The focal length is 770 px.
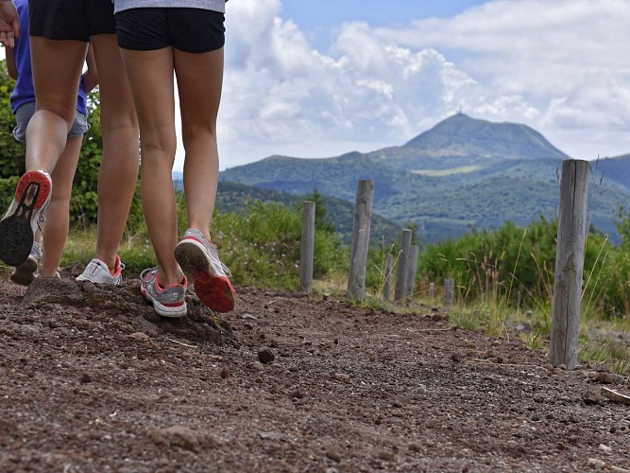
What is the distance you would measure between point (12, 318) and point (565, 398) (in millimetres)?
2449

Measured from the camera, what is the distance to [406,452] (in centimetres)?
235

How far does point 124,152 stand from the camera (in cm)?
348

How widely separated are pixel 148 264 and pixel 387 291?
8.56ft

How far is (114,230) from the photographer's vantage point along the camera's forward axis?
3626 mm

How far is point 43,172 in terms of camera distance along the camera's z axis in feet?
10.4

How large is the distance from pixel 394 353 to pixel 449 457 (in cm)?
174

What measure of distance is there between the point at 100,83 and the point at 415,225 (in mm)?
48490

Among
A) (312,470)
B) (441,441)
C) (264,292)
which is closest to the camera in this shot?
(312,470)

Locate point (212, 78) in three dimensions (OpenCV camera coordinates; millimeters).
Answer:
(-412, -638, 3118)

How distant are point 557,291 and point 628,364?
3.90ft

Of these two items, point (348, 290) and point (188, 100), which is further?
point (348, 290)

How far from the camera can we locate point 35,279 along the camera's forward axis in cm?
370

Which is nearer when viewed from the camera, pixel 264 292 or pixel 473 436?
pixel 473 436

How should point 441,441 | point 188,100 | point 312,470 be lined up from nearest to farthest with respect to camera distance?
point 312,470 → point 441,441 → point 188,100

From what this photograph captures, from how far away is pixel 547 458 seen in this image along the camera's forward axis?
2.56 metres

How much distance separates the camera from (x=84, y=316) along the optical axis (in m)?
3.35

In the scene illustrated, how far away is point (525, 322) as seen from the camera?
25.5 ft

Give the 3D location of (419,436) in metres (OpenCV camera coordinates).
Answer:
(0.35, 0.67, 2.61)

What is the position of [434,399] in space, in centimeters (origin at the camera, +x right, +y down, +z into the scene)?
(50, 67, 321)

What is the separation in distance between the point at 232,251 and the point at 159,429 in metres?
6.77

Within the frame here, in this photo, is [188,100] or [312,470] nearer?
[312,470]

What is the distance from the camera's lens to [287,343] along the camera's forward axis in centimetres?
396
